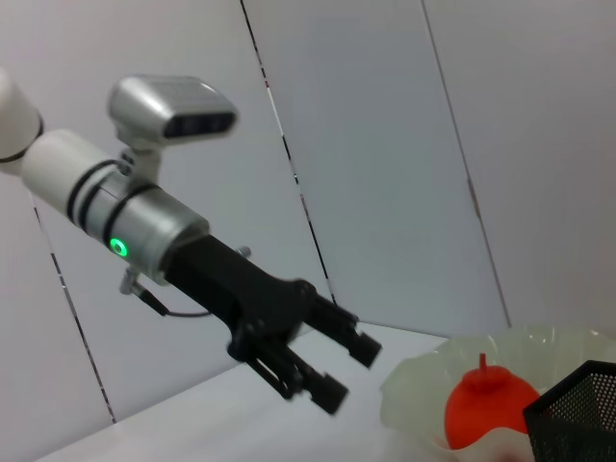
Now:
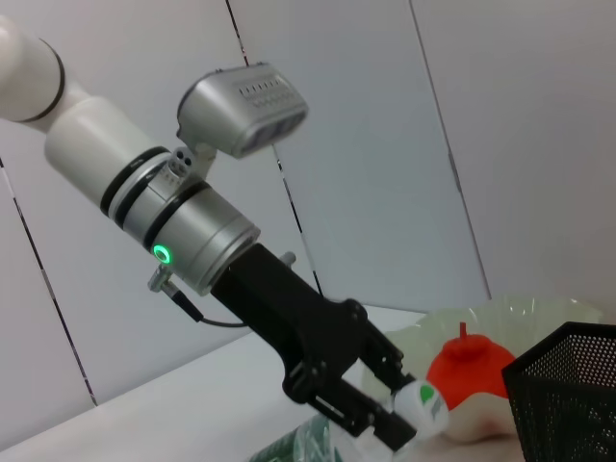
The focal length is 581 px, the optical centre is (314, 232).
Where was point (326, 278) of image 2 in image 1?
[345, 299]
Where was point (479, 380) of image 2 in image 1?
[499, 414]
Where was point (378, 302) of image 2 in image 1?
[397, 324]
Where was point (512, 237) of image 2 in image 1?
[532, 265]
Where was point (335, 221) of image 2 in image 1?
[353, 242]
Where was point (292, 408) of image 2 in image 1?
[309, 433]
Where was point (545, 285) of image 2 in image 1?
[565, 314]
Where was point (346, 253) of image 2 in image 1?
[364, 274]
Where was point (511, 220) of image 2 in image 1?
[532, 249]
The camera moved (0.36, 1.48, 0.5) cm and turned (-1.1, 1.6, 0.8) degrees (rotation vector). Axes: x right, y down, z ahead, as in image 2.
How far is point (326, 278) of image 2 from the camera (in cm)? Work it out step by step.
Same point in image 1: (345, 299)
Lens distortion: small
Corrected for the turn = (345, 299) rotated by (1.1, -1.6, -0.8) degrees = (330, 287)
Shift in y = 287 - 278 = 9 px, too small to triangulate
Depth by eye: about 100.0 cm
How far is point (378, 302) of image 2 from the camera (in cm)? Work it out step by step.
Same point in image 1: (397, 324)
Lens distortion: small
Corrected for the turn = (397, 324) rotated by (1.1, -1.6, -0.8) degrees = (381, 311)
Shift in y = 311 - 302 = 9 px, too small to triangulate
Depth by eye: about 88.7 cm
